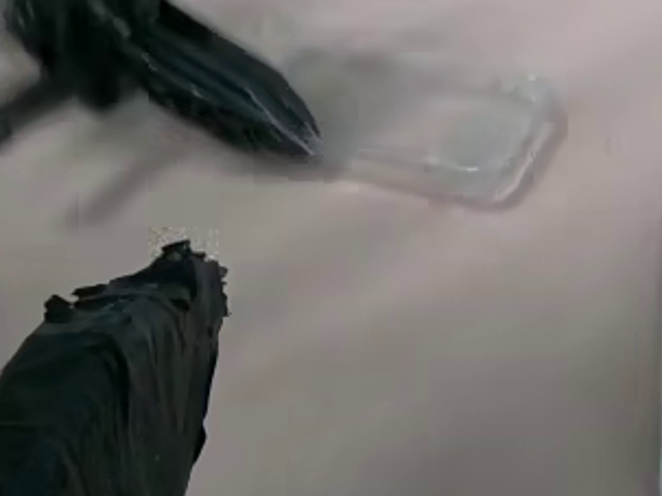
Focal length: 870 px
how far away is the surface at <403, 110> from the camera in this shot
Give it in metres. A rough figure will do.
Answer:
0.31m.
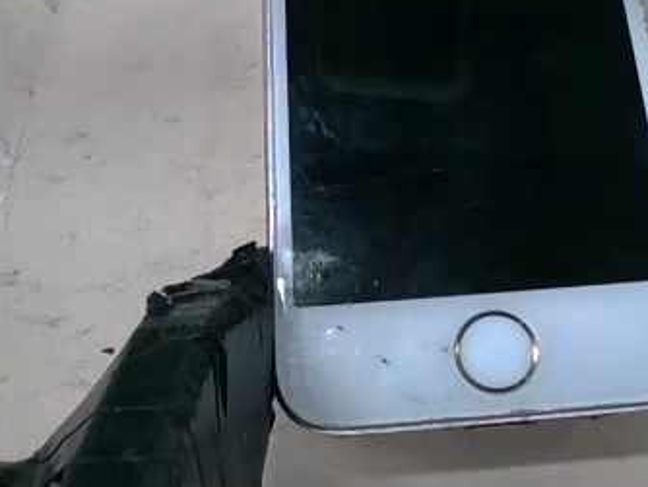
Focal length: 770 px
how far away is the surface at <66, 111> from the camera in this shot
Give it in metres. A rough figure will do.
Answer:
0.13m.
